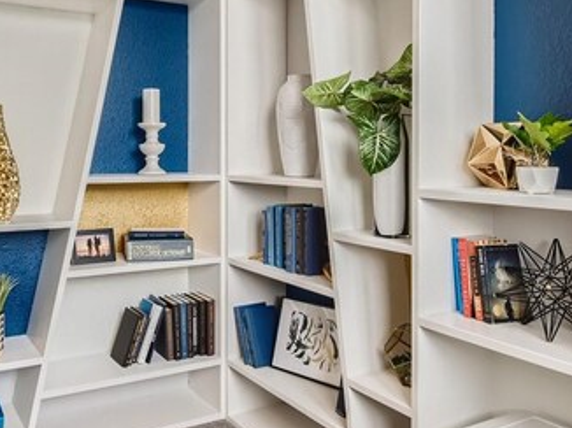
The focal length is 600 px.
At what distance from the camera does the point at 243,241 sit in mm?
2441

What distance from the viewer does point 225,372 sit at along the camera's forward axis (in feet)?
8.04

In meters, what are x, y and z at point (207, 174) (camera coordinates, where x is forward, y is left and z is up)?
(2.37, 0.31, 0.16)

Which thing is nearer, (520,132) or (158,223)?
(520,132)

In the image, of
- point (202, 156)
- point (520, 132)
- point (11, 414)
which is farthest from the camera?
point (202, 156)

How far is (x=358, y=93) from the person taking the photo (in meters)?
1.67

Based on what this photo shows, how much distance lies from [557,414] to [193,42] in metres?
1.80

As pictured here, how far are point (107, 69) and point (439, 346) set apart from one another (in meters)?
1.34

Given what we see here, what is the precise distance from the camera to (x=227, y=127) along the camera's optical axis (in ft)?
7.70

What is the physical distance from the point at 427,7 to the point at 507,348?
826mm

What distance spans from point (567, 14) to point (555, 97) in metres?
0.20

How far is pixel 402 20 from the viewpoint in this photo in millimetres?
1975

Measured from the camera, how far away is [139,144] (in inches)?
95.4

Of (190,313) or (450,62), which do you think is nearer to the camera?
(450,62)

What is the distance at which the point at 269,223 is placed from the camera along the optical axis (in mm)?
2259

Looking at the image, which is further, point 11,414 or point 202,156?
point 202,156

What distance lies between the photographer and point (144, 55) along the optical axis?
240cm

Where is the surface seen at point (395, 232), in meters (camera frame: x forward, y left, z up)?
(1.75, -0.29, -0.04)

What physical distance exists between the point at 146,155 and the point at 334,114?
0.84 m

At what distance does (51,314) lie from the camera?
2.01m

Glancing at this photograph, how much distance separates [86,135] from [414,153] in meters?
1.13

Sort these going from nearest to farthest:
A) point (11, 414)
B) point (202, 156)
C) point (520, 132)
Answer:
point (520, 132)
point (11, 414)
point (202, 156)

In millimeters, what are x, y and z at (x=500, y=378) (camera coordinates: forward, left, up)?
(1789, -563, -433)
